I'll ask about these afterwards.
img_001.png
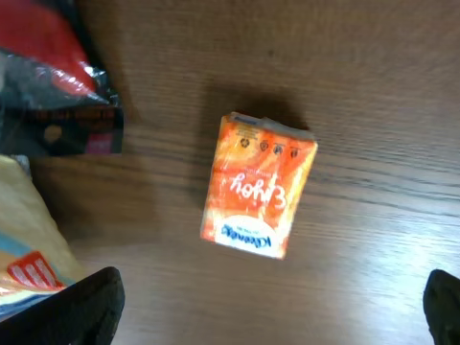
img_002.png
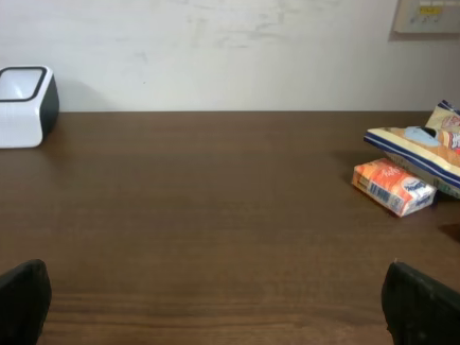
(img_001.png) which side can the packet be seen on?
Left.

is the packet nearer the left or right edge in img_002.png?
Right.

